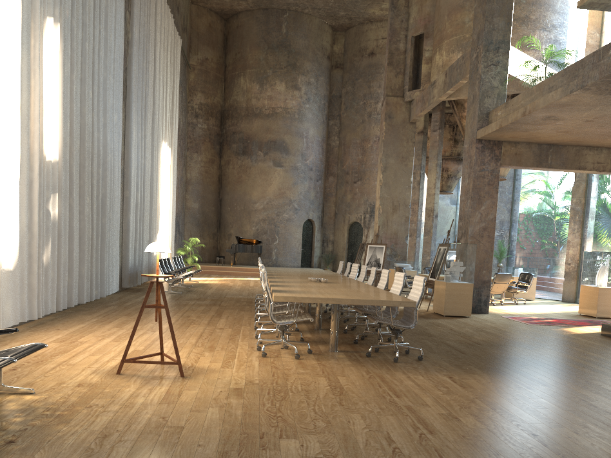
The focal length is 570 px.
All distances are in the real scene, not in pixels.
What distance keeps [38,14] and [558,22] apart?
43.5 ft

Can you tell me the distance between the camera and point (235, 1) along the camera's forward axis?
83.8ft

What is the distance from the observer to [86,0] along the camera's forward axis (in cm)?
1026

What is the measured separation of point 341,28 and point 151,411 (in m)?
26.2

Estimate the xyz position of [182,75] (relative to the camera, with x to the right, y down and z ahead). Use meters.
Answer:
(-4.95, -6.11, 23.68)

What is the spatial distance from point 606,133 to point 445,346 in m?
6.47

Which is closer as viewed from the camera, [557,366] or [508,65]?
[557,366]

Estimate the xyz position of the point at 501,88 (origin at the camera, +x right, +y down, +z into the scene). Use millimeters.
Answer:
(4274, -3036, 12864)

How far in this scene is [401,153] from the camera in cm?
1974

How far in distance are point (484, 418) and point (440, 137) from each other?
15.5m

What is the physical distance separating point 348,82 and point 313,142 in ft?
11.4

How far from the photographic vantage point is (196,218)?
26031 millimetres

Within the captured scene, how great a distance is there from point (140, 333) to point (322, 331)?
2759mm

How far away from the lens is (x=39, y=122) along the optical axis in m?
8.08

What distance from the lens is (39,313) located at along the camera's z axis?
813 centimetres

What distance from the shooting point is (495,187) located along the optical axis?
12796mm

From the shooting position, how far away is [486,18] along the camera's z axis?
42.2 ft

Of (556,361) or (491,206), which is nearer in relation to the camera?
(556,361)

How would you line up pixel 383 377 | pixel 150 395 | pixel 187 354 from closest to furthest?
pixel 150 395, pixel 383 377, pixel 187 354

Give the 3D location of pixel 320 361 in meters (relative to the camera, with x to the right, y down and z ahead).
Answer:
(0.18, 1.52, 6.42)

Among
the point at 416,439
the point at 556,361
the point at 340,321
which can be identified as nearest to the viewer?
the point at 416,439

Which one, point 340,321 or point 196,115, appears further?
point 196,115

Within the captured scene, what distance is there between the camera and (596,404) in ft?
16.5
